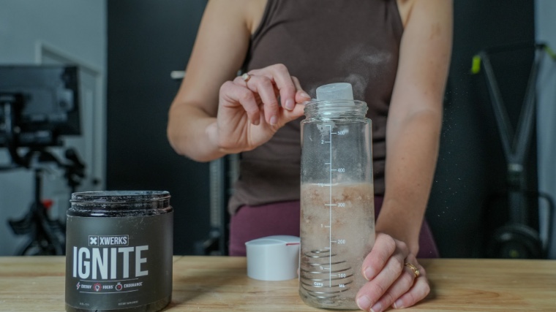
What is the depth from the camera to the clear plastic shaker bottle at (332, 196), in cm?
44.2
